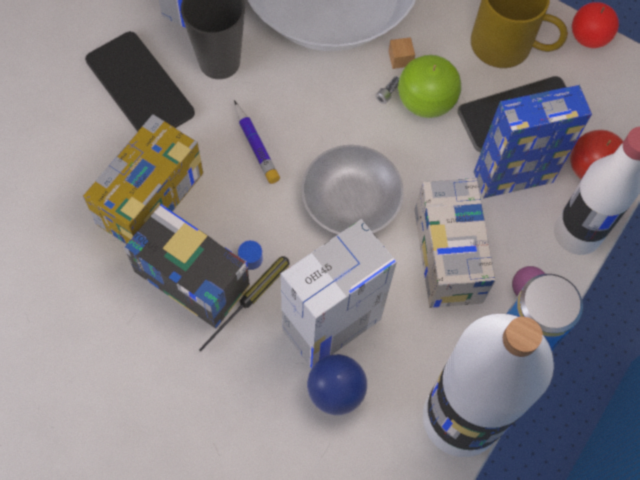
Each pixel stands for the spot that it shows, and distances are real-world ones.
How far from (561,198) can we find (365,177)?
9.66 inches

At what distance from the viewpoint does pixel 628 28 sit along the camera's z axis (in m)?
2.413

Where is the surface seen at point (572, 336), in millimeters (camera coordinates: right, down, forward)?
(560, 214, 2081)

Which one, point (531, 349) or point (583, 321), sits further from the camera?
point (583, 321)

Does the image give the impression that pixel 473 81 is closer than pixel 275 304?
No

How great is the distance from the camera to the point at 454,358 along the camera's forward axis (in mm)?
850

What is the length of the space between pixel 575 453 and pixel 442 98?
43.54 inches

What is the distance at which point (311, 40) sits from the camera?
1.246m

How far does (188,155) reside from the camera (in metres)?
1.092

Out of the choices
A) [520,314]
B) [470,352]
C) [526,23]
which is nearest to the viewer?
[470,352]

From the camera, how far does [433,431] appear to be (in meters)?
1.015

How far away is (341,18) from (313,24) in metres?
0.039

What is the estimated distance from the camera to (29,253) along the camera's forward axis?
112.0 cm

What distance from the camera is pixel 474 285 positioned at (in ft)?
3.437

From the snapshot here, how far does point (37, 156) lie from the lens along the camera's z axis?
117.2 centimetres

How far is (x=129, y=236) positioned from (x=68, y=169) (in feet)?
0.482

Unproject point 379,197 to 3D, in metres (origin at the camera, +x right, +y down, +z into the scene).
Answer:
(0.073, -0.052, 1.157)
